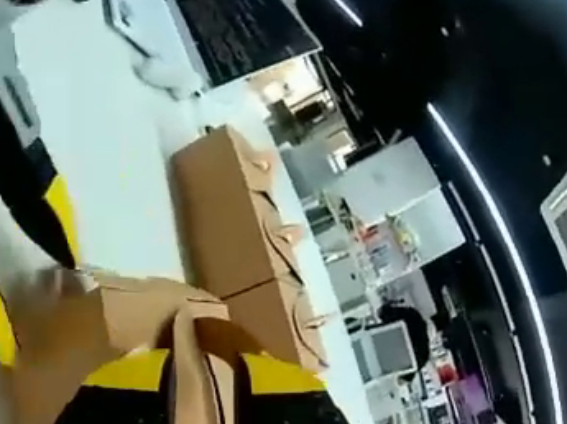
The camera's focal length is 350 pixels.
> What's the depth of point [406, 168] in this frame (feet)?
17.2
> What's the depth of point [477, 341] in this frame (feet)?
15.6
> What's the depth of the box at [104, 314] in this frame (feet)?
0.4
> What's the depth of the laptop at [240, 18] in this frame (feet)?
2.2
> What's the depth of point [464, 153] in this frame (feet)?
12.4
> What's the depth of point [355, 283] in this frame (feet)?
10.5
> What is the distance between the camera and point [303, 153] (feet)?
10.7
